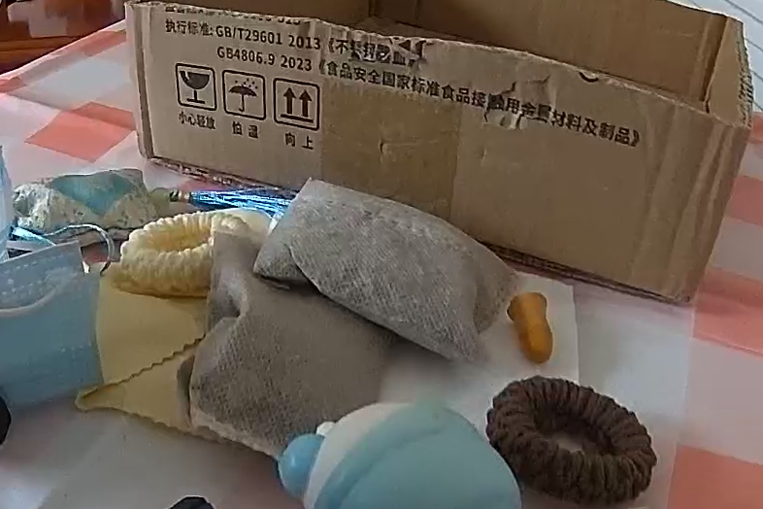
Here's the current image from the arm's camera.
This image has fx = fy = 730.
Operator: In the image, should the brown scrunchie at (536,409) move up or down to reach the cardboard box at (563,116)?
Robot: up
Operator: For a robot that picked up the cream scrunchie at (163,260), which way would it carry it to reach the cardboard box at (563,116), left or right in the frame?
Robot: right
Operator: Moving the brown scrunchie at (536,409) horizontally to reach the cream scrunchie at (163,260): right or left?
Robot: left
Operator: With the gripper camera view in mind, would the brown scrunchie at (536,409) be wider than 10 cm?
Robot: no
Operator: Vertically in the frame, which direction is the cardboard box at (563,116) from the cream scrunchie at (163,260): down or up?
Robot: up
